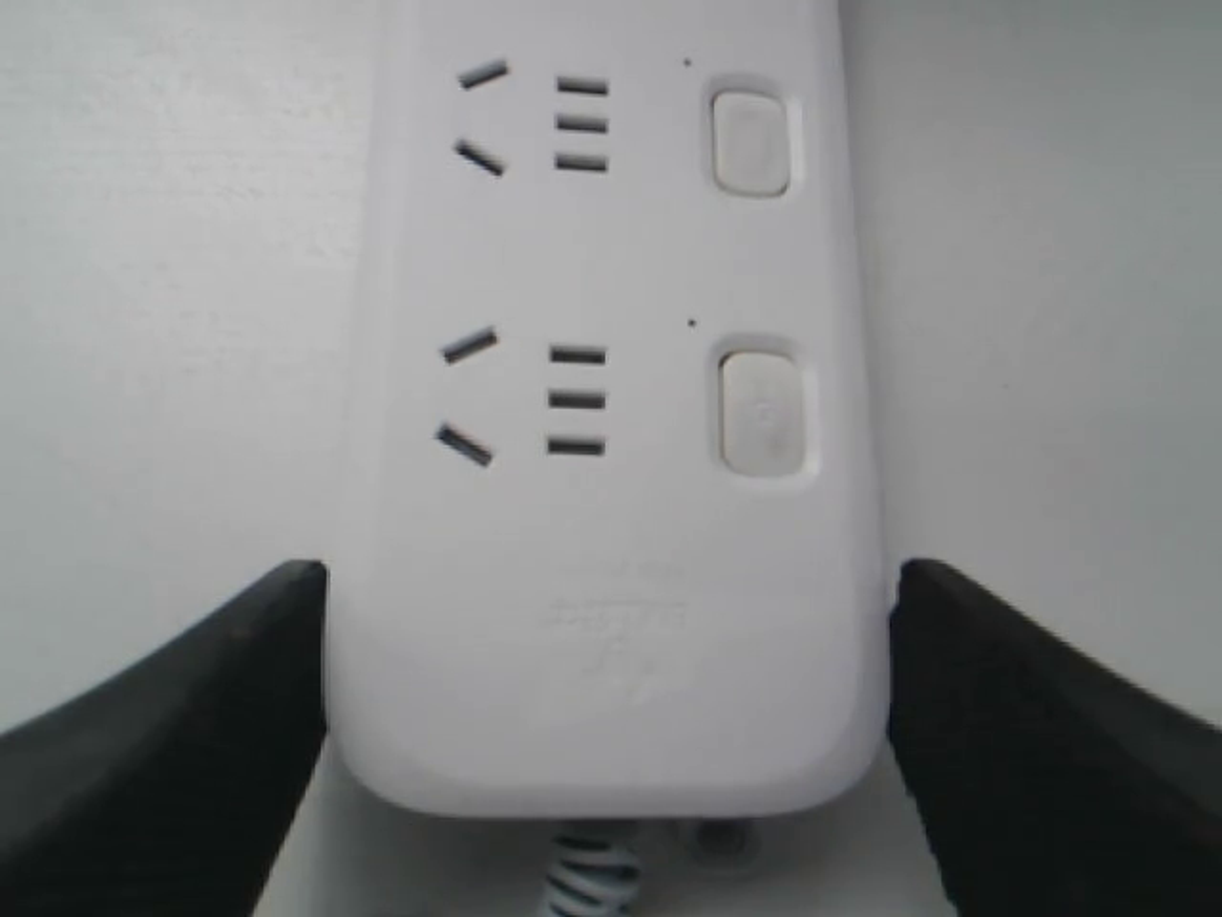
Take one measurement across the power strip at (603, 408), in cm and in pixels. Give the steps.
Real span ≈ 6.8 cm
Endpoints: (352, 408), (865, 408)
Span in the image = 865 - 352 = 513 px
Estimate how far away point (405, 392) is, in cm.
11.7
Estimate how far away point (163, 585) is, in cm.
13.6
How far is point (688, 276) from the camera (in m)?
0.128
